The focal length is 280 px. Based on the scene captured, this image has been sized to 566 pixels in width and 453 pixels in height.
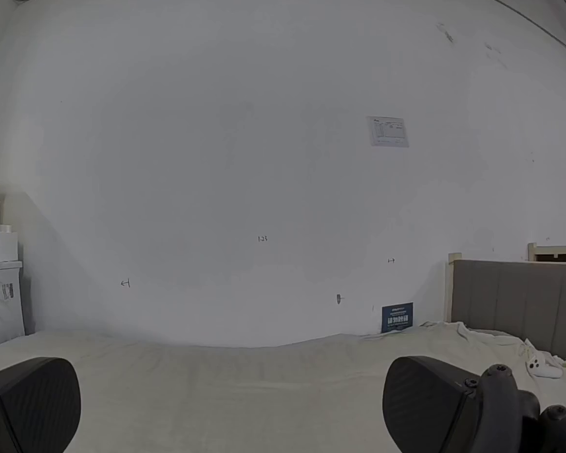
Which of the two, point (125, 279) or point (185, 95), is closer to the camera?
point (125, 279)

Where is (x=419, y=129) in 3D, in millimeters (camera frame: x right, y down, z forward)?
(754, -509, 1344)

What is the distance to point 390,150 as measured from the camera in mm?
1311

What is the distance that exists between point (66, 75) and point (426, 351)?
7.406ft

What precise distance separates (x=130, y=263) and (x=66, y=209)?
1.534 ft

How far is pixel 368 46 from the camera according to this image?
4.451 ft

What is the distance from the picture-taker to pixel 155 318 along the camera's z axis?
3.639 ft

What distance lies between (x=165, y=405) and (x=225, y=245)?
2.363ft

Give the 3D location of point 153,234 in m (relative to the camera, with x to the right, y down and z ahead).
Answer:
(-0.577, 0.037, 1.139)

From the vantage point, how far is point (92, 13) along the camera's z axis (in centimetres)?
115.8

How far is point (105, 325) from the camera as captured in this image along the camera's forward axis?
1.07m

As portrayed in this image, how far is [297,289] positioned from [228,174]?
595 mm

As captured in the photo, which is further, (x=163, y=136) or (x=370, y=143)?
(x=370, y=143)

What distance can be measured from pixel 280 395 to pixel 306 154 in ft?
3.24

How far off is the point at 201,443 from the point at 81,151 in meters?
1.39

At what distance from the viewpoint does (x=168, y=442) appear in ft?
1.39

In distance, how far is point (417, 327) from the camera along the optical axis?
47.31 inches

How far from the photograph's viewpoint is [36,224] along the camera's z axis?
3.477 ft

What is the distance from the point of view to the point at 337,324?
1209 mm

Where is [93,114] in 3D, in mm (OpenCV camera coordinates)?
(-973, -604, 1133)
